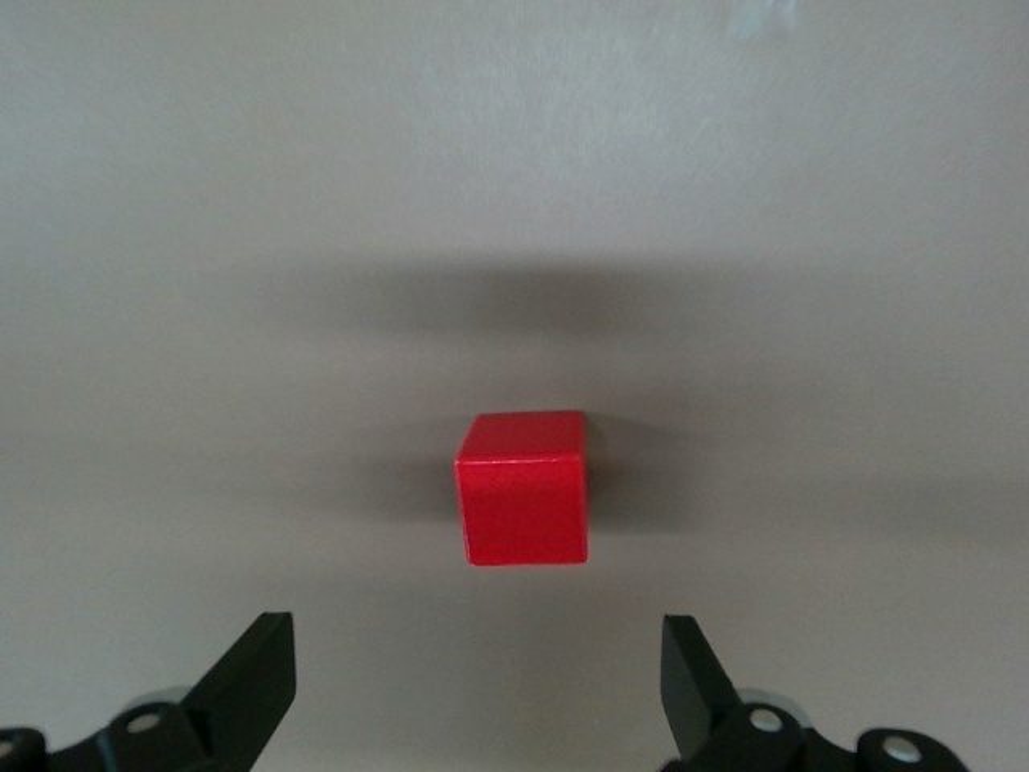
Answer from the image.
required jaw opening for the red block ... 49 millimeters
